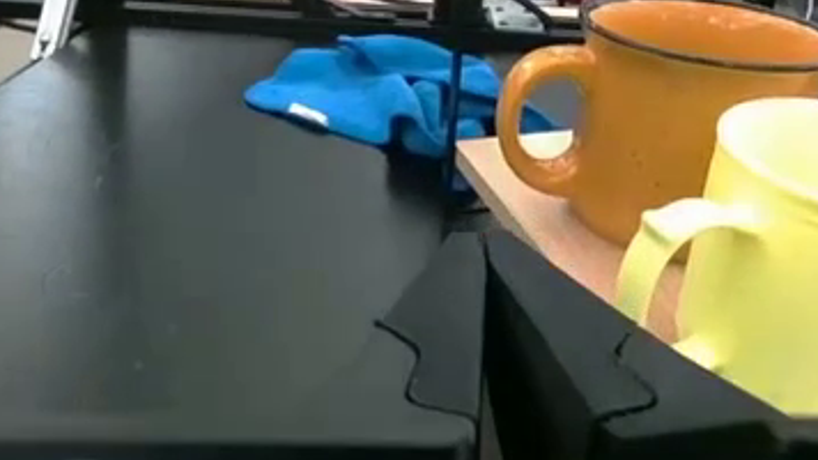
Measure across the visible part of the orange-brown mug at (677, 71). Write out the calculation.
True size ≈ 14.0 cm
Endpoints: (536, 187), (757, 7)
Size in the image = √((757 − 536)² + (187 − 7)²) = 285 px
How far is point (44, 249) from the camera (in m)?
0.378
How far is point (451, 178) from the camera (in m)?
0.460
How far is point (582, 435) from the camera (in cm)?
6.1
